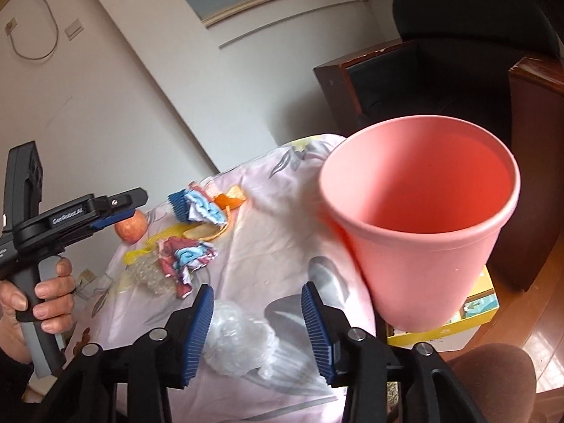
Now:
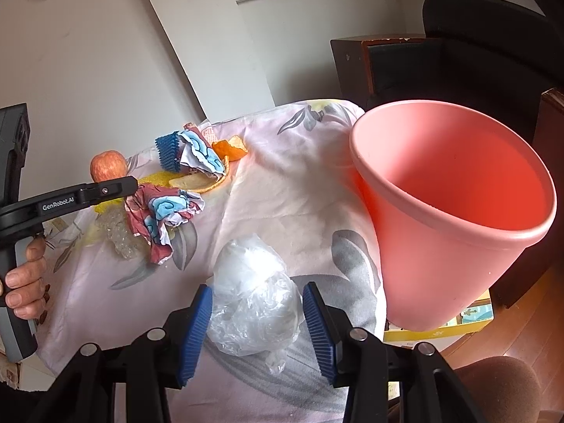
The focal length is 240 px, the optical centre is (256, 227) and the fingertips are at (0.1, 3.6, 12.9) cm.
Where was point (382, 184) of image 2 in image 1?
[340, 217]
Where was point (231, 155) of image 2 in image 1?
[232, 204]
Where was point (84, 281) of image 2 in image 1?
[121, 321]
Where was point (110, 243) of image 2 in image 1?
[141, 288]
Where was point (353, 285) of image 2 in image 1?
[324, 298]
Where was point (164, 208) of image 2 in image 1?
[185, 257]
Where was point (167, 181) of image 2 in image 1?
[182, 233]
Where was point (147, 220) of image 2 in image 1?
[175, 265]
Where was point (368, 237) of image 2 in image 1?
[339, 258]
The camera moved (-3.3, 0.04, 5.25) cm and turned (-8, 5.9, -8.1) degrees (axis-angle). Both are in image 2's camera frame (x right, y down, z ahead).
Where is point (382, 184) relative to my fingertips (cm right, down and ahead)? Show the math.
Match in image 1: (340, 217)
Lens distortion: too large to triangulate
Estimated depth: about 14.1 cm
Right of the camera: about 8.4 cm
Down from the camera: about -2.8 cm
Offset = (right, down, depth) - fingertips = (8.4, -2.8, 14.1) - (0.1, 3.6, 12.9) = (8.3, -6.4, 1.2) cm
Is that point where the fingertips would close? no
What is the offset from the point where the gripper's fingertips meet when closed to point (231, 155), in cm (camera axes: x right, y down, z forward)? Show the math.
Match in image 1: (232, 204)
Lens distortion: small
Corrected for the turn = (232, 204) rotated by (8, -5.9, 8.1) degrees = (212, 164)
Shift in x = 212 - 231 = -19 px
Pixels from centre = 212 - 256 = -44 px
Depth = (focal length * move right - pixels from centre * move ahead) / shift = (240 * (-3.3) - (-44) * 5.25) / (-19) = (-792 - (-231)) / (-19) = -561 / (-19) = 29.5 cm
Right of the camera: about -3.1 cm
Down from the camera: about -9.1 cm
Offset = (right, down, depth) - fingertips = (-3.1, -9.1, 29.5) - (0.1, 3.6, 12.9) = (-3.2, -12.7, 16.6) cm
Is that point where the fingertips would close? no
